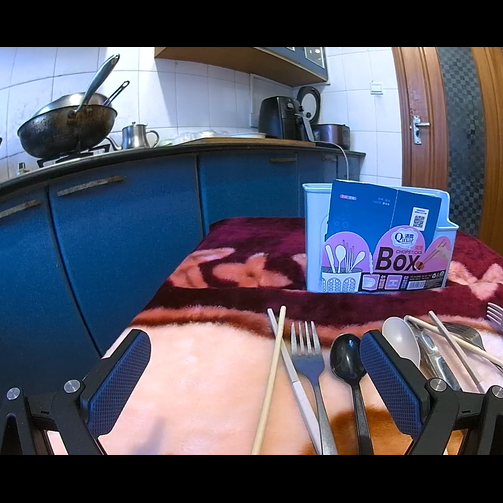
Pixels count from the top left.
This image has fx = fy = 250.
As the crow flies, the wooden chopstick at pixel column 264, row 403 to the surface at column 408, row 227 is 8.1 inches.
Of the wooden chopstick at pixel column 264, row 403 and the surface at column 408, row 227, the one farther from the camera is the surface at column 408, row 227.
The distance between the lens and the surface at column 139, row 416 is 4.9 inches.
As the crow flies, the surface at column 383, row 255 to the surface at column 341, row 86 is 64.4 inches.
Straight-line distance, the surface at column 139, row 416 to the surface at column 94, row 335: 18.7 inches.
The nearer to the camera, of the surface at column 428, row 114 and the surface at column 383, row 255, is the surface at column 383, row 255.
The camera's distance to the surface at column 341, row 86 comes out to 52.5 inches.
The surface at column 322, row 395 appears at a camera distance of 5.3 inches.
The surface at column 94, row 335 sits 19.0 inches from the camera.
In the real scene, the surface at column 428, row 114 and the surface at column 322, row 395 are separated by 62.5 inches, point to point.
